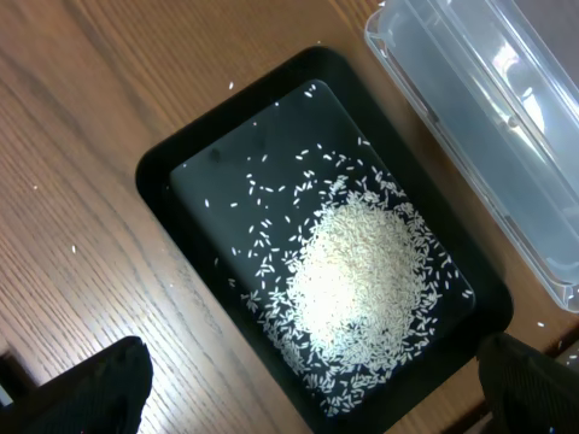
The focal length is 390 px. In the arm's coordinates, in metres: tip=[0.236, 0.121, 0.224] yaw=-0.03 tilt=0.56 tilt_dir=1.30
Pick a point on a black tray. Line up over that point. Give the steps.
Black tray: at (200, 169)
Spot straight below the gripper: (269, 281)
Gap right in the picture ≈ -0.058 m
Gap up in the picture ≈ 0.091 m
Picture right, in the arm's axes = (cos(yaw), sin(yaw)) = (cos(-0.03), sin(-0.03)) = (1.000, -0.030)
Picture up, in the arm's axes = (-sin(yaw), cos(yaw)) = (0.030, 1.000)
Move = gap right × picture right + gap up × picture up = -0.058 × (1.000, -0.030) + 0.091 × (0.030, 1.000) = (-0.055, 0.093) m
New position = tip + move = (0.236, 0.121) + (-0.055, 0.093) = (0.181, 0.214) m
Length of the move = √((-0.055)² + 0.093²) = 0.108 m
Lined up to begin with (within 0.02 m)? 0.108 ≥ 0.02, so no
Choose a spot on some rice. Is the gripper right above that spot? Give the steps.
Rice: at (352, 277)
Spot straight below the gripper: (269, 281)
Gap right in the picture ≈ 0.071 m
Gap up in the picture ≈ 0.003 m
Picture right, in the arm's axes = (cos(yaw), sin(yaw)) = (cos(-0.03), sin(-0.03)) = (1.000, -0.030)
Picture up, in the arm's axes = (-sin(yaw), cos(yaw)) = (0.030, 1.000)
Move = gap right × picture right + gap up × picture up = 0.071 × (1.000, -0.030) + 0.003 × (0.030, 1.000) = (0.071, 0.001) m
New position = tip + move = (0.236, 0.121) + (0.071, 0.001) = (0.307, 0.122) m
Length of the move = √(0.071² + 0.001²) = 0.071 m
Lined up (within 0.02 m)? 0.071 ≥ 0.02, so no
